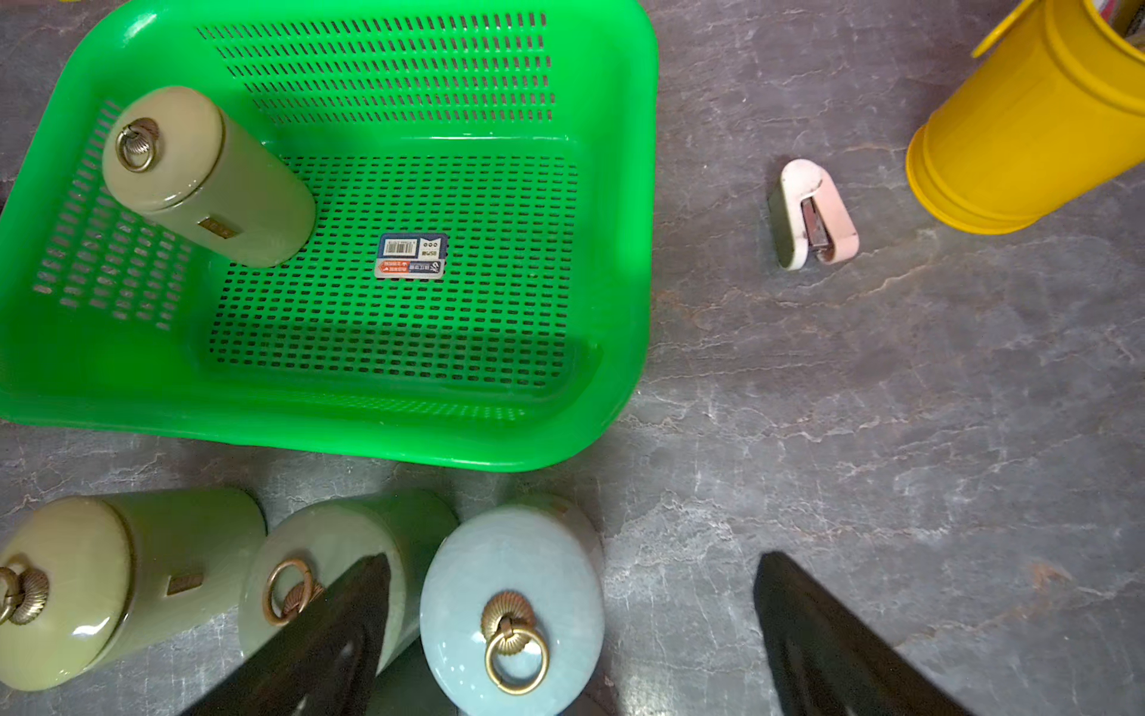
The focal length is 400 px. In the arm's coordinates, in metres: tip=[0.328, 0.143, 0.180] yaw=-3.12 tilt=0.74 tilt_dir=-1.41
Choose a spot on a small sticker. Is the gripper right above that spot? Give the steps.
Small sticker: pixel (411, 255)
Going straight down, the gripper lands at: (600, 513)
Offset right in the image ≈ -0.141 m
Offset up in the image ≈ 0.173 m
Image right, in the arm's axes = (cos(yaw), sin(yaw)) = (cos(-3.12), sin(-3.12)) = (-1.000, -0.022)
Image up, in the arm's axes = (-sin(yaw), cos(yaw)) = (0.022, -1.000)
Move = offset right × image right + offset up × image up = -0.141 × (-1.000, -0.022) + 0.173 × (0.022, -1.000) = (0.145, -0.170) m
Target = tip + move = (0.328, 0.143) + (0.145, -0.170) = (0.473, -0.027) m
Distance to move = √(0.145² + (-0.170)²) = 0.223 m
Lined up (within 0.02 m)? 0.223 ≥ 0.02, so no
